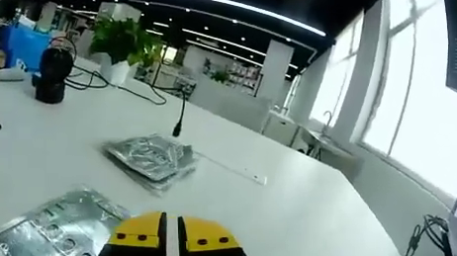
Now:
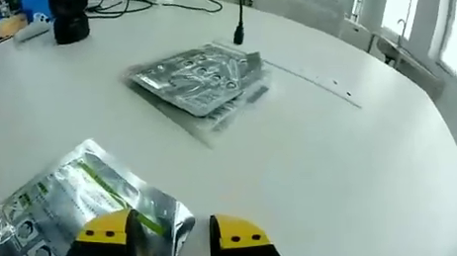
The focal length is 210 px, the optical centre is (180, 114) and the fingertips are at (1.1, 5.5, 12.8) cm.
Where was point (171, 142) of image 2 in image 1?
[137, 193]
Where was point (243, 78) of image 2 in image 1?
[179, 162]
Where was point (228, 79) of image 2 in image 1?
[169, 161]
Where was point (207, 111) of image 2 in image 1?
[159, 178]
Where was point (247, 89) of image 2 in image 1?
[182, 169]
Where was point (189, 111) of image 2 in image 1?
[148, 176]
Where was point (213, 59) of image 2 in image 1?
[159, 146]
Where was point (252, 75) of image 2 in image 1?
[185, 160]
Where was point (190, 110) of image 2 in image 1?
[149, 176]
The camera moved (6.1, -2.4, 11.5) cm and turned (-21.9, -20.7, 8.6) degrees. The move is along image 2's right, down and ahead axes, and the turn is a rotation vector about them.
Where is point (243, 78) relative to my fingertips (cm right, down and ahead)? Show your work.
Match in image 1: (179, 162)
Lens distortion: too large to triangulate
Depth ≈ 22.9 cm
Right of the camera ≈ 7.1 cm
Down from the camera ≈ -4.0 cm
Offset = (right, down, depth) - fingertips = (7.1, -4.0, 22.9) - (1.1, 5.5, 12.8) = (6.0, -9.5, 10.1) cm
If I closed now, would that point be between the fingertips? no
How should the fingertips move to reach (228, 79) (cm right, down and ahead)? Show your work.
Match in image 1: (169, 161)
Lens distortion: small
With the camera's turn undone = (169, 161) rotated by (21.9, 20.7, -8.6) degrees = (249, 75)
Parallax in x = 249 - 228 = 21 px
Pixels from centre = 249 - 180 = 69 px
Depth = (focal length * move right - pixels from centre * move ahead) / parallax = (210 * 6.1 - 69 * 11.5) / 21 = (1281 - 793.5) / 21 = 487.5 / 21 = 23.2 cm
Right of the camera = (x - centre x) * depth / focal length = (228 - 180) * 23.2 / 210 = 5.3 cm
Down from the camera = (y - centre y) * depth / focal length = (79 - 114) * 23.2 / 210 = -3.9 cm
Offset = (right, down, depth) - fingertips = (5.3, -3.9, 23.2) - (1.1, 5.5, 12.8) = (4.2, -9.4, 10.4) cm
If I closed now, would that point be between the fingertips? no
